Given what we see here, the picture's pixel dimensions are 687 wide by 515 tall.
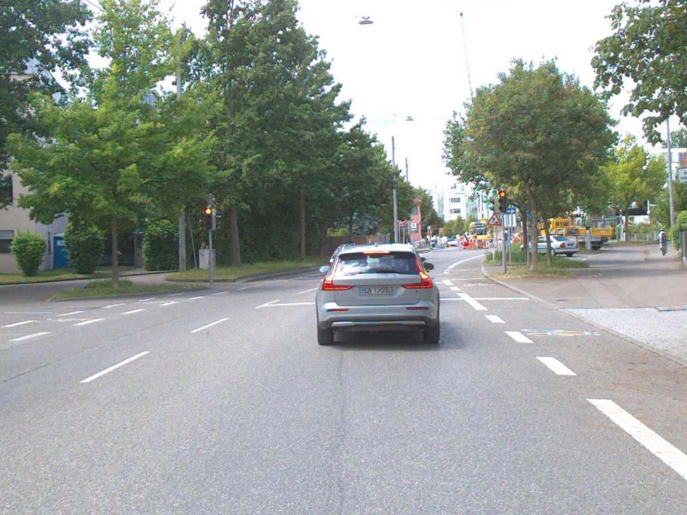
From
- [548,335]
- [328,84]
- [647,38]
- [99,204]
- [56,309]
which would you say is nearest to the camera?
[647,38]

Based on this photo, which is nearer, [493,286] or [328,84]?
[493,286]

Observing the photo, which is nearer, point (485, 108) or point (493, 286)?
point (493, 286)

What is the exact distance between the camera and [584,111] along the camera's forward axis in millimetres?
29782

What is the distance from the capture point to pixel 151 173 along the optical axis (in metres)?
31.3

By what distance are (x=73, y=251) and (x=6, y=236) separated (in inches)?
172

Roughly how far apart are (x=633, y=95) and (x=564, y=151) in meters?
21.0

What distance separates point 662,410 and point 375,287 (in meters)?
4.95

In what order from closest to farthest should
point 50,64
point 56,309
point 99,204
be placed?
point 56,309 < point 99,204 < point 50,64

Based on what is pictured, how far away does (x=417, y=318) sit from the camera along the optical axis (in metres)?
12.2

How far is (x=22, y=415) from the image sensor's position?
322 inches

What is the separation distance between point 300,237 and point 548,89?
127 ft

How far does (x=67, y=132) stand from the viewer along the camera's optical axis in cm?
3034

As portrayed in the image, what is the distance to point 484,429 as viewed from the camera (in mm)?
7183

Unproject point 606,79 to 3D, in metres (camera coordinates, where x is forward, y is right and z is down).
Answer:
(11.96, 3.66, -2.37)

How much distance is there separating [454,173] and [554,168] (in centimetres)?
1935

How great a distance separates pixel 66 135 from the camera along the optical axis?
3052 cm

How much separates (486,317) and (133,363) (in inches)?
307

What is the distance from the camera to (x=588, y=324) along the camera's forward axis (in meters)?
16.0

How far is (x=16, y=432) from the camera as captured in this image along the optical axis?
7.45 meters

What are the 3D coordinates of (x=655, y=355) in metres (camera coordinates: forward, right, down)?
(11.97, 4.33, 1.29)

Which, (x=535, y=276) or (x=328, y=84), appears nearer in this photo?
(x=535, y=276)

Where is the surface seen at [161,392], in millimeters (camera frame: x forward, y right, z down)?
(9304, -1977, 1390)
